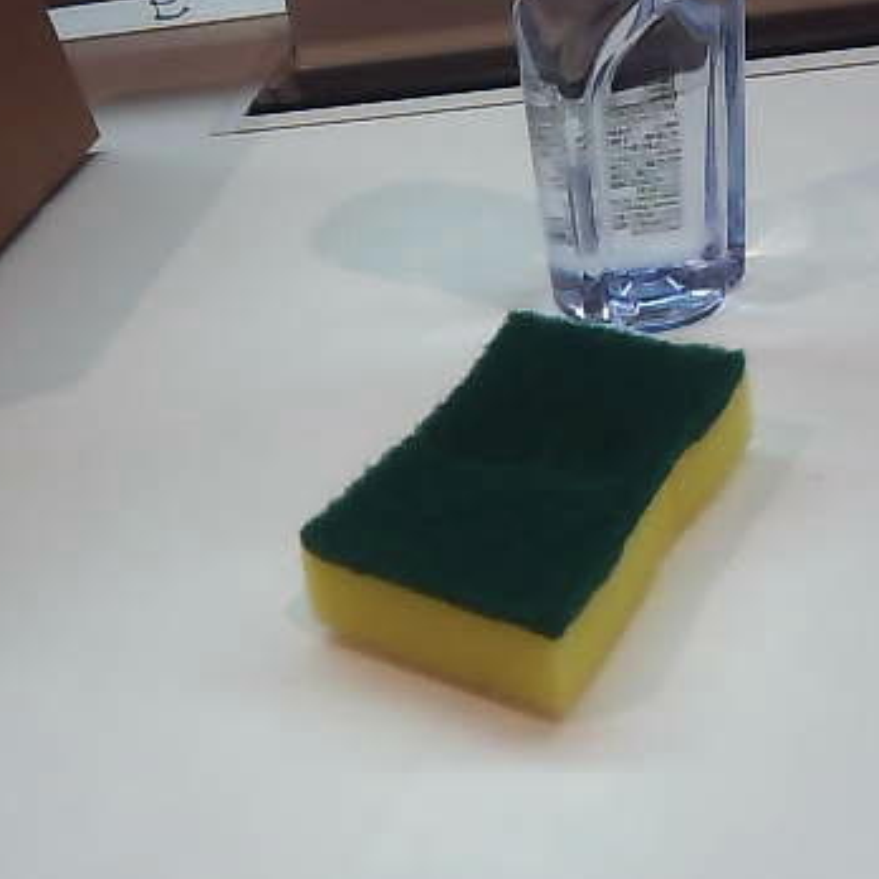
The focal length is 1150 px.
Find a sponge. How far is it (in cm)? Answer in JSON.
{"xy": [531, 501], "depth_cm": 25.9}
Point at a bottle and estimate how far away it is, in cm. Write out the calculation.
Location: (627, 132)
Edges: (530, 139), (744, 135)
Apparent size = √((744 − 530)² + (139 − 135)²) = 214 px
Physical size ≈ 6.1 cm
Depth = focal length × physical size / apparent size = 1150 × 6.1 / 214 = 32.8 cm
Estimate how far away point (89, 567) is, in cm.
31.3
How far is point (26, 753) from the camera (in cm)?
26.6
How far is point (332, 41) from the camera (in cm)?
59.7
